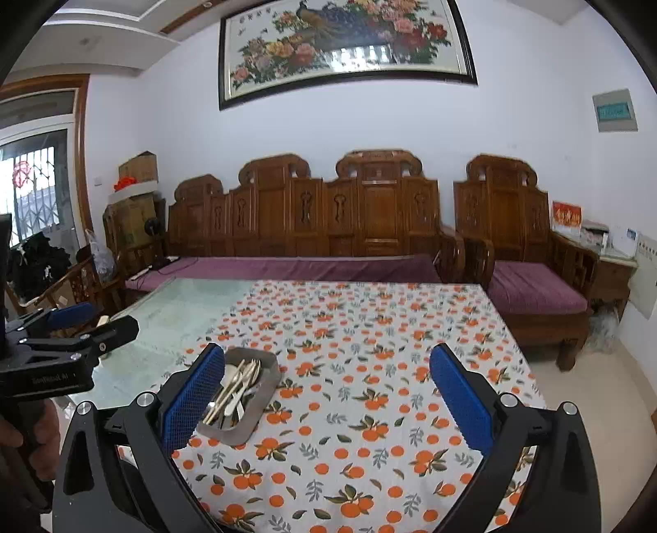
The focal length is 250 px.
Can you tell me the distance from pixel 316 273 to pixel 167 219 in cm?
160.6

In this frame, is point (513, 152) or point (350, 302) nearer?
point (350, 302)

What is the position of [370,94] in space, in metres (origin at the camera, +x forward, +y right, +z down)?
(1.261, 0.271, -1.132)

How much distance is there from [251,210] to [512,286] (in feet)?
5.34

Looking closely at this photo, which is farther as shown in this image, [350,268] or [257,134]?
[257,134]

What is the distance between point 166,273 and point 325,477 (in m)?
1.69

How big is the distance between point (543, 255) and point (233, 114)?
7.714ft

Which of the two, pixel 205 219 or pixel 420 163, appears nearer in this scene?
pixel 420 163

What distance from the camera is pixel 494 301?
87.4 cm

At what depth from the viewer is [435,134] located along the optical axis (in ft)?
4.12

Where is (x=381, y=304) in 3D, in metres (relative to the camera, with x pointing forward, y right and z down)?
(0.759, 0.167, 0.083)

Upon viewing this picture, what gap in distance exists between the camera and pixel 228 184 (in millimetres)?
1716

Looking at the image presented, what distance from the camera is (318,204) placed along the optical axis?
1540mm

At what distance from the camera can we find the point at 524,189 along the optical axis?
3.792 feet

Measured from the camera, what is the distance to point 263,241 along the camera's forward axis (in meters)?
1.67

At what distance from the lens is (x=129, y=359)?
0.54 m

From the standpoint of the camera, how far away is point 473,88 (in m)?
1.05

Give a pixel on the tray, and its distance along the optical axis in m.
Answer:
[263, 400], 0.413 m
